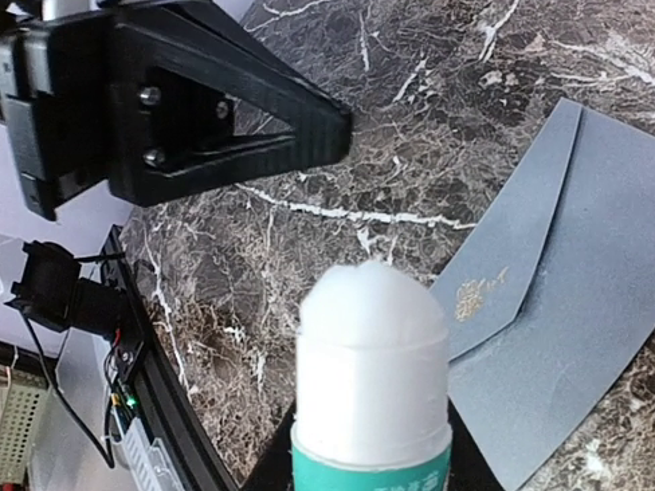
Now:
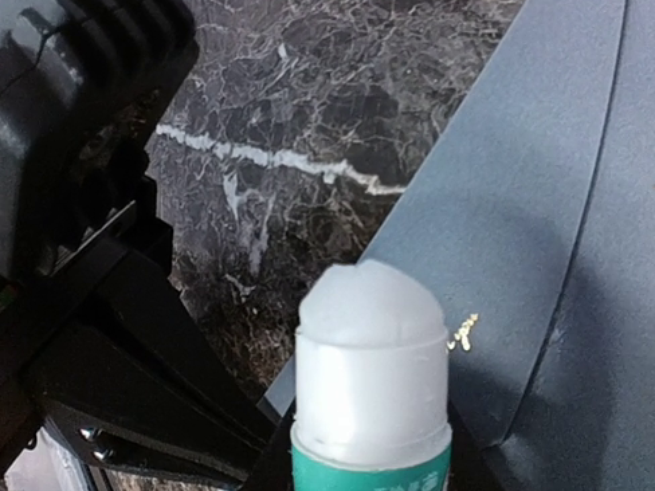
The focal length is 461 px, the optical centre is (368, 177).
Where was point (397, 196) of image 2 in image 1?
[471, 228]
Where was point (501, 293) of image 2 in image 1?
[521, 259]
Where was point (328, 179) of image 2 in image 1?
[431, 224]
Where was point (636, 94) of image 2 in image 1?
[574, 173]
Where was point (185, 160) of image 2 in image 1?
[322, 224]
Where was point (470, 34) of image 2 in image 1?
[503, 152]
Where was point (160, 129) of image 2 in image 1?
[294, 206]
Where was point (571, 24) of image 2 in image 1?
[547, 146]
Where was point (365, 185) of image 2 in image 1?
[452, 225]
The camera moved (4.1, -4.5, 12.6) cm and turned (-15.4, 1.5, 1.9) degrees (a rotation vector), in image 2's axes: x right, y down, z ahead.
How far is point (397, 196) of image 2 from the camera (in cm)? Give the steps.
In image 1: (471, 228)
Lens distortion: small
Without the rotation = (471, 228) rotated by (15.4, -1.5, -1.9) degrees = (459, 100)
Parallax in y = 100 - 196 = -96 px
Pixels from centre = 100 - 177 = -77 px
Depth = (focal length * move down - pixels from centre * move ahead) / parallax = (461 * (-4.5) - (-77) * 12.6) / (-96) = (-2074.5 - (-970.2)) / (-96) = -1104.3 / (-96) = 11.5 cm
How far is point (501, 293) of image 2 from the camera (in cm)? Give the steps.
In image 1: (521, 259)
Lens distortion: too large to triangulate
Depth ~ 9.3 cm
